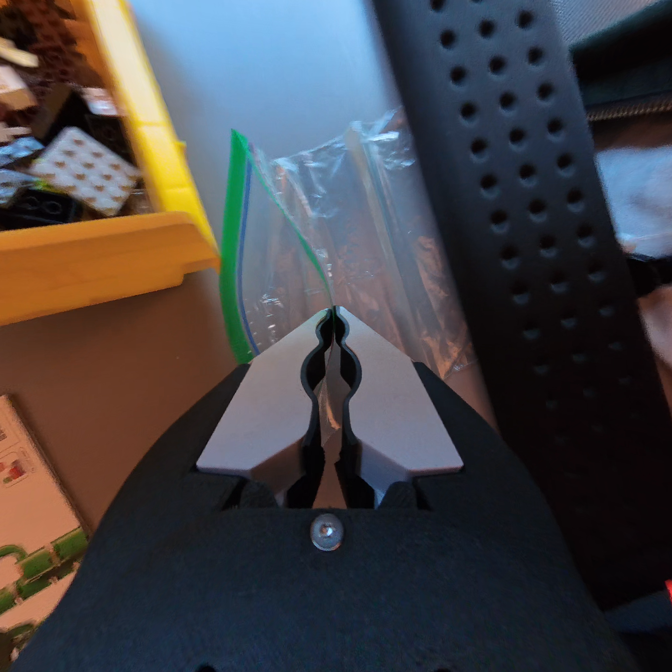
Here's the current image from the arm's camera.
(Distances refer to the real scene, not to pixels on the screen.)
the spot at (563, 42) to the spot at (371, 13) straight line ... 11.6 cm
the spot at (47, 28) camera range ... 14.3 cm
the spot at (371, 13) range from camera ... 18.0 cm
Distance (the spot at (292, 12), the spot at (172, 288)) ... 18.9 cm
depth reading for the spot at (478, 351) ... 17.8 cm
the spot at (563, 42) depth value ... 16.4 cm
